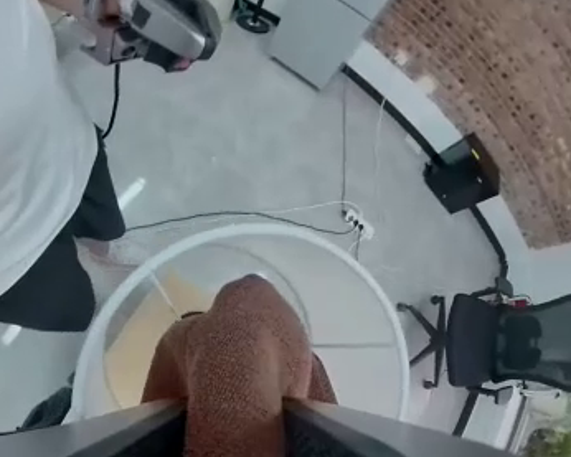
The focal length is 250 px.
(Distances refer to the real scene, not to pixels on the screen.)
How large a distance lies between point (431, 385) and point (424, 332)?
1.229 ft

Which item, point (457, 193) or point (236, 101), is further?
point (457, 193)

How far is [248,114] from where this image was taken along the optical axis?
5.162 ft

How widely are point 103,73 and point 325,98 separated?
1590 millimetres

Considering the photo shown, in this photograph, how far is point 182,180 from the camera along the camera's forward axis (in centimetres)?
125.4

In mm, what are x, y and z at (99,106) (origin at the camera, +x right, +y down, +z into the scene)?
(-1045, -779, 1189)

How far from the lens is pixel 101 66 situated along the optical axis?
1.272 metres

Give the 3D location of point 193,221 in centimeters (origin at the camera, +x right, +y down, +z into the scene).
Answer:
(-45.9, -4.3, 120.9)

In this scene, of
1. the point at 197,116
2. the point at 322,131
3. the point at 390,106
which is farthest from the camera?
the point at 390,106

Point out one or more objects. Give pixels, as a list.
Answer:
- brown cloth (243, 357)

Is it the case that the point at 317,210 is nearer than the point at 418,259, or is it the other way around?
the point at 317,210

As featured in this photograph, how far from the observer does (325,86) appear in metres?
1.994

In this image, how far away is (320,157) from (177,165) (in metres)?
0.919

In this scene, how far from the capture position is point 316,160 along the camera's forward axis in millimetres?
1662

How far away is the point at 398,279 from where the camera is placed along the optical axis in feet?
5.406

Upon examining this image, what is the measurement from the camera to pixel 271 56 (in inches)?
73.88

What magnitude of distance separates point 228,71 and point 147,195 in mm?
1110

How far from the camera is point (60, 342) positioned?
80.1cm
